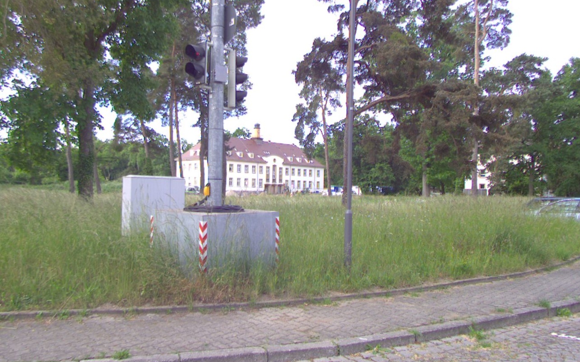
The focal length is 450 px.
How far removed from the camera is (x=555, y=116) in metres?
80.1

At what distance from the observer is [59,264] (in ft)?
18.3

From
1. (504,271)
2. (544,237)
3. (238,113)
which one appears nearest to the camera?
(504,271)

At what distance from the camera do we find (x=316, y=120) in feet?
246

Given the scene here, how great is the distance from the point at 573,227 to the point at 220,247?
10.6 metres

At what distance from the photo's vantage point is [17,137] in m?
15.8

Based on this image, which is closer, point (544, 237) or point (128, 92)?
point (544, 237)

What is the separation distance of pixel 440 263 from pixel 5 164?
16.2 metres

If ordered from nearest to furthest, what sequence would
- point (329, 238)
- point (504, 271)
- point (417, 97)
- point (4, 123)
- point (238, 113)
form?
point (329, 238)
point (504, 271)
point (4, 123)
point (417, 97)
point (238, 113)

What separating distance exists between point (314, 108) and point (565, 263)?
63.6 meters

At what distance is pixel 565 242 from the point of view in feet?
36.5

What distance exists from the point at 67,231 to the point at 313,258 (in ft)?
11.6

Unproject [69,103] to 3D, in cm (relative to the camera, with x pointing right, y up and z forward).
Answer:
(-813, 275, 1585)

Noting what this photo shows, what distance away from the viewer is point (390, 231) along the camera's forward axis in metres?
8.30

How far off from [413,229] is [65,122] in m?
15.9

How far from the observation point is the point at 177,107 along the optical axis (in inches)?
2286

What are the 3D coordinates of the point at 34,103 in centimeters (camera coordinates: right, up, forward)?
(-879, 259, 1471)

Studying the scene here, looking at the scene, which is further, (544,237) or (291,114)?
(291,114)

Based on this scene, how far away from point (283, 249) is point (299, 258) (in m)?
0.53

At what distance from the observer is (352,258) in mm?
6834

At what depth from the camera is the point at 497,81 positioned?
61077 mm

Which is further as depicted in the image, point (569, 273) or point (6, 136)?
point (6, 136)

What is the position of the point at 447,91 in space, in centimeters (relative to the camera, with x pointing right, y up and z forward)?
(575, 315, 1721)
